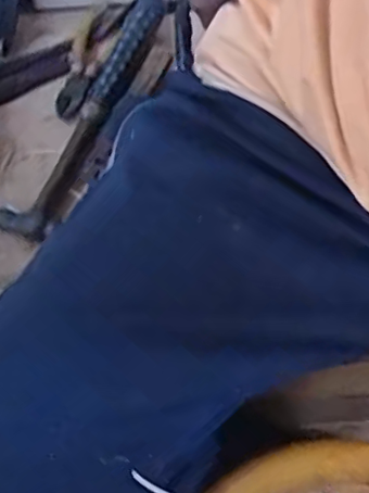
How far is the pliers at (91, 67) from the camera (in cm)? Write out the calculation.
Edge pixels: (118, 2), (57, 116)
Actual span across the view ≈ 12.1 cm
Apparent span = √((118 − 57)² + (116 − 2)²) = 129 px
Focal length ≈ 620 px
Distance = focal length × actual span ÷ apparent span = 620 × 12.1 ÷ 129 = 58.2 cm
